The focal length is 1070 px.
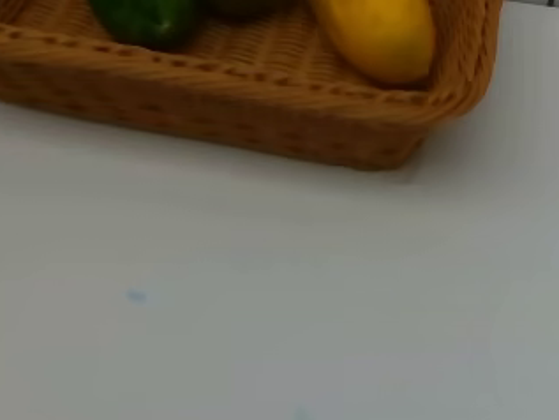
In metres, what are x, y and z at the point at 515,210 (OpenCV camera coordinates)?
(0.122, 0.000, 0.548)

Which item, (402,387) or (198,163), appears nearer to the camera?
(402,387)

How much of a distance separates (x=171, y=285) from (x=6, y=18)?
0.709ft

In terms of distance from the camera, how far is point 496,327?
493mm

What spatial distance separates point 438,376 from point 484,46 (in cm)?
17.7

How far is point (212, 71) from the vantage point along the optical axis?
0.52 meters

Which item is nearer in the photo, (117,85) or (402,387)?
(402,387)

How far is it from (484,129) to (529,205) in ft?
0.20

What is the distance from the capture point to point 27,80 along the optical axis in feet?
1.83

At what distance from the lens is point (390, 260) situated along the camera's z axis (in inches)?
20.50

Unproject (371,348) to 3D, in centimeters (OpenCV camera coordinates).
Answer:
(4.1, 6.3, 48.2)

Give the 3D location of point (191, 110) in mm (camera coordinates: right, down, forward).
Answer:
(-44, -50, 548)

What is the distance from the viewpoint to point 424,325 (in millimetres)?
492

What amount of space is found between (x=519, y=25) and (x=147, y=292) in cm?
30.6

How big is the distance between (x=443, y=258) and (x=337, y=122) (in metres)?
0.09

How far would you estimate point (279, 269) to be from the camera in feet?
1.69

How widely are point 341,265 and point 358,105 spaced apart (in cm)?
7.8

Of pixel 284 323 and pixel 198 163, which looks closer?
pixel 284 323

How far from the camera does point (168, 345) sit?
479mm

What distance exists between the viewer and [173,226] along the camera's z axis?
1.743 ft

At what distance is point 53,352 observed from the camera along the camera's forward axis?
475 mm
